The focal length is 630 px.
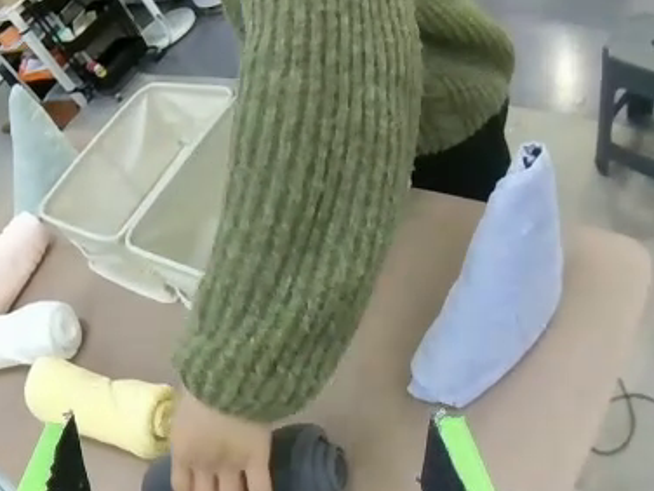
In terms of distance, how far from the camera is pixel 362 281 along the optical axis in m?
0.389

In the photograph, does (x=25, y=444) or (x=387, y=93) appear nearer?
(x=387, y=93)

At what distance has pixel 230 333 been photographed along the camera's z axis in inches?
15.34

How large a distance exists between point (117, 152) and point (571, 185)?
1392mm

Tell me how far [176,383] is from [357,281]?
1.433 feet

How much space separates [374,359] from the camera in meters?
0.667

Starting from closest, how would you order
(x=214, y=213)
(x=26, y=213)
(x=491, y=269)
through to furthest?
(x=491, y=269)
(x=214, y=213)
(x=26, y=213)

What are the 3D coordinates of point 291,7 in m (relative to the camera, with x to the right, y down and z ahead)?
(-0.019, -0.143, 0.363)

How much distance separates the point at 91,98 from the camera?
3.384 meters

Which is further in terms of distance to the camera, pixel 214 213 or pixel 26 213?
pixel 26 213

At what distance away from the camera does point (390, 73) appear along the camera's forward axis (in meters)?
0.371

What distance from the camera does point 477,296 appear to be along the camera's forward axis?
1.810 ft

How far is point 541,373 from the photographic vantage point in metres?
0.588

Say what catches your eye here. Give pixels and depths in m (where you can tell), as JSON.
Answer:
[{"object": "grey roll", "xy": [301, 472], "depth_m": 0.534}, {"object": "stool", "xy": [640, 98]}, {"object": "periwinkle cone", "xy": [493, 282], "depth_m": 0.543}]

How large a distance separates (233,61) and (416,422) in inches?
107.85

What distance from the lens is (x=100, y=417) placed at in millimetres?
670

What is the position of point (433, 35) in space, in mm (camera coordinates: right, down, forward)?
(122, -230, 668)

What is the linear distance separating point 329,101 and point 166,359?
20.25 inches
